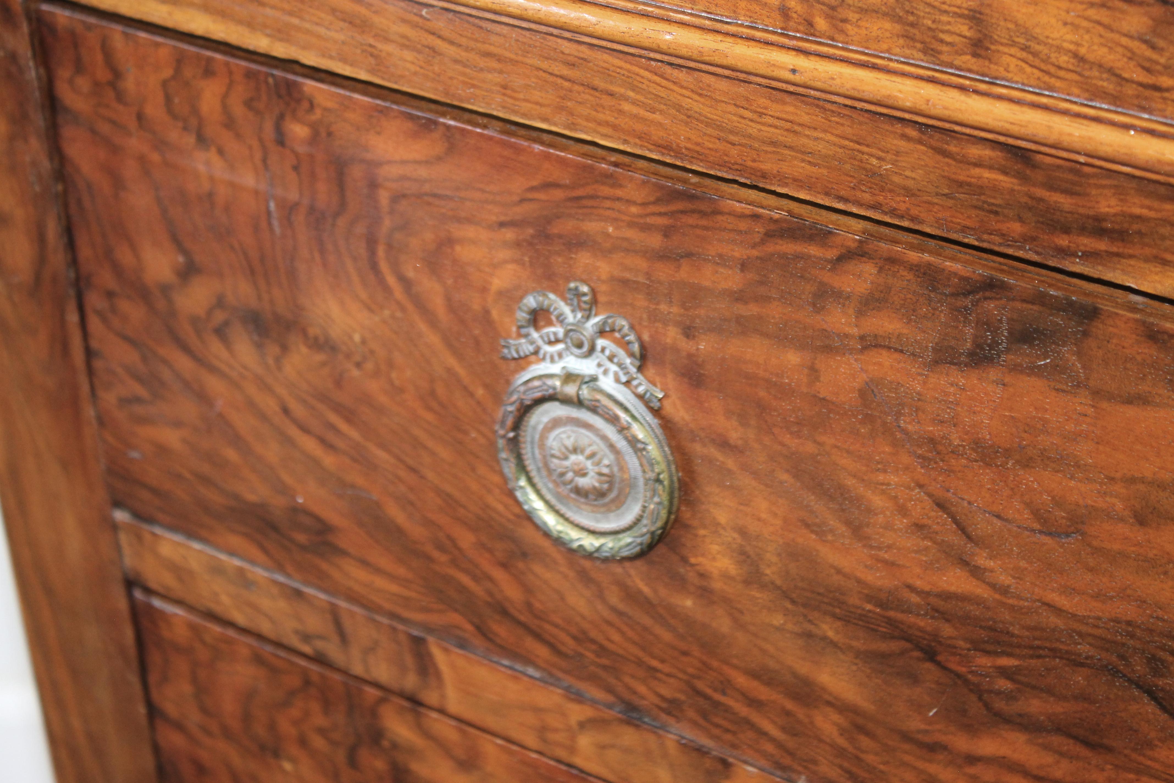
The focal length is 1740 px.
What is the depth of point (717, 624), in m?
0.53
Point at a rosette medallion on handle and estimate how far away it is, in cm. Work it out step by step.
Location: (586, 430)
Edges: (551, 294), (616, 557)
Apparent size = √((616 - 551)² + (557 - 294)²) = 271 px
Physical size ≈ 8.0 cm
Depth = focal length · physical size / apparent size = 1740 · 8.0 / 271 = 51.4 cm
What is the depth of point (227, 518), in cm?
62.1
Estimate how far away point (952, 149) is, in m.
0.43
